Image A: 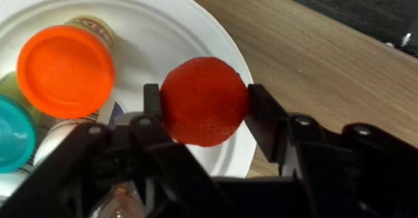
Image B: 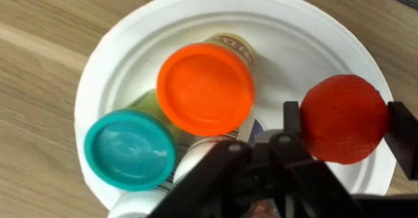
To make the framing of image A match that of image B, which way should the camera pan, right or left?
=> left
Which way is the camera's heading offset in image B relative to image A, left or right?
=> left
